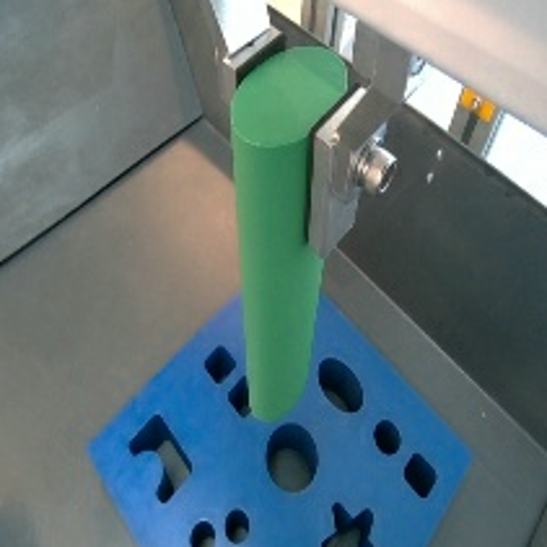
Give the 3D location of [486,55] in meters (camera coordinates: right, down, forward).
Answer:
(0.037, -0.028, 0.070)

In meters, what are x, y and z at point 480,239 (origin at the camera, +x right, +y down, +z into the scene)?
(0.187, -0.023, 0.366)

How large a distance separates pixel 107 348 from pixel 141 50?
0.958 feet

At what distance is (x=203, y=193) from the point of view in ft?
1.713

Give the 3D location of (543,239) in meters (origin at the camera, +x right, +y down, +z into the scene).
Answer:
(0.220, -0.021, 0.329)

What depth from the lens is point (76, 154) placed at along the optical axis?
49.0 cm

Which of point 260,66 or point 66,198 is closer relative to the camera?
point 260,66

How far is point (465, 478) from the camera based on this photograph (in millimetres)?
373

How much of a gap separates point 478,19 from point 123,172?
52.5 centimetres

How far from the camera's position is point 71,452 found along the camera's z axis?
1.206ft

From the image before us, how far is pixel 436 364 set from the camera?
42.6 cm

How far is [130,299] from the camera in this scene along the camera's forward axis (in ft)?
1.459

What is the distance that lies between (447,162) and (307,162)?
0.295 m

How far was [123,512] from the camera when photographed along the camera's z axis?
302mm

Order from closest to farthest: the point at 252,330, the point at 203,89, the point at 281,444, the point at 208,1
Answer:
the point at 208,1 → the point at 252,330 → the point at 281,444 → the point at 203,89

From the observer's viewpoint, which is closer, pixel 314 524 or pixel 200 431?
pixel 314 524

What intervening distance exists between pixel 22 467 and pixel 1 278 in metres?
0.176

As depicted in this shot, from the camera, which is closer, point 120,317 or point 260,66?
point 260,66

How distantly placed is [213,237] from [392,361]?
0.232 metres

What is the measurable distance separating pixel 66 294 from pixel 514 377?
46.9cm

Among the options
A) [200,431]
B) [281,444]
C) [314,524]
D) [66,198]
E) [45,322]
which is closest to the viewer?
[314,524]

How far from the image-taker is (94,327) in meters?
0.427

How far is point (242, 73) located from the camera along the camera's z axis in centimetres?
12.0
